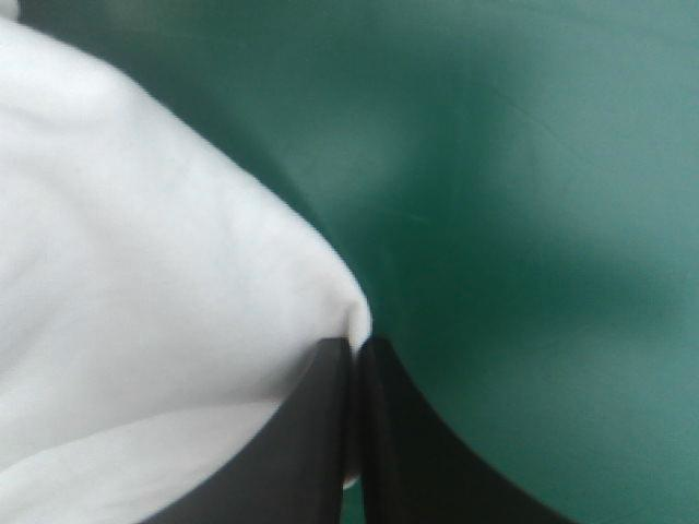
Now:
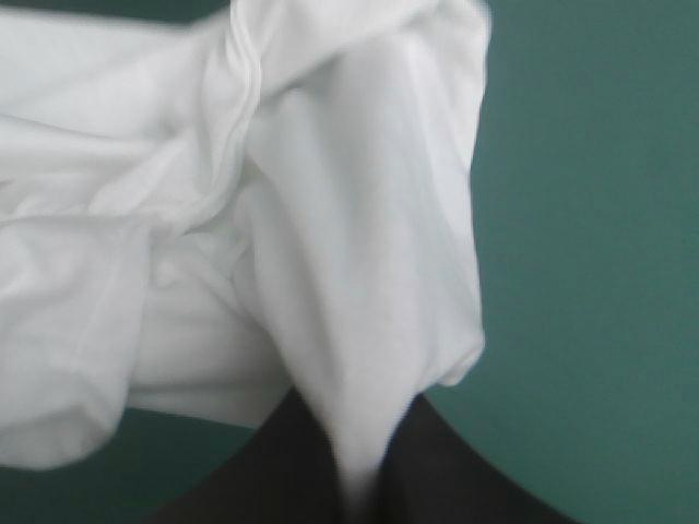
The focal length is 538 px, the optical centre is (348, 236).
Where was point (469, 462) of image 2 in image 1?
on the gripper
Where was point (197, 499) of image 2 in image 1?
on the gripper
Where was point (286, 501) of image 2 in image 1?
on the gripper
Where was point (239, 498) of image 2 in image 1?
on the gripper
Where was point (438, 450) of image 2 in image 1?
on the gripper
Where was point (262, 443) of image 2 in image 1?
on the gripper
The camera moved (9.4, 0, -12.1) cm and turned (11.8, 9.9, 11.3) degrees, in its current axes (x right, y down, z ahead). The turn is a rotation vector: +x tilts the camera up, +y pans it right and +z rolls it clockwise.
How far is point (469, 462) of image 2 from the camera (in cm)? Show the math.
In image 1: it moves with the camera, so can't triangulate
Depth by eye: about 7.4 cm
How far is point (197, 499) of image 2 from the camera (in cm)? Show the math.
In image 1: it moves with the camera, so can't triangulate
Depth by eye: about 6.3 cm
